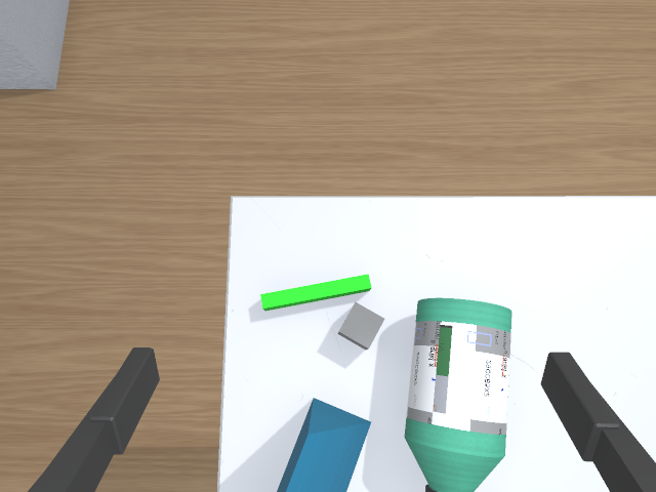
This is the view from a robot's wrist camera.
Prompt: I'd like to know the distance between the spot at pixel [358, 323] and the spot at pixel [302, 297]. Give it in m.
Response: 0.044

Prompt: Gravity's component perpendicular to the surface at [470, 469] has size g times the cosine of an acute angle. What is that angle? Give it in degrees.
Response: 37

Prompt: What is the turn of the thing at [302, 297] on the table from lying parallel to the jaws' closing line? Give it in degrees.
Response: 12

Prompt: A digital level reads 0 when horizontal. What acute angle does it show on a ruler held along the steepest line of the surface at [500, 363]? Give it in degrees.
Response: 37

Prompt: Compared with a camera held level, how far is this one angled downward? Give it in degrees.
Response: 76

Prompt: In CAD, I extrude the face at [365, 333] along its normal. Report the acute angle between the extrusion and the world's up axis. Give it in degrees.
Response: 0

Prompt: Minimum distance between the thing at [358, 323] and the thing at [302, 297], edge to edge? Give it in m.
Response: 0.009

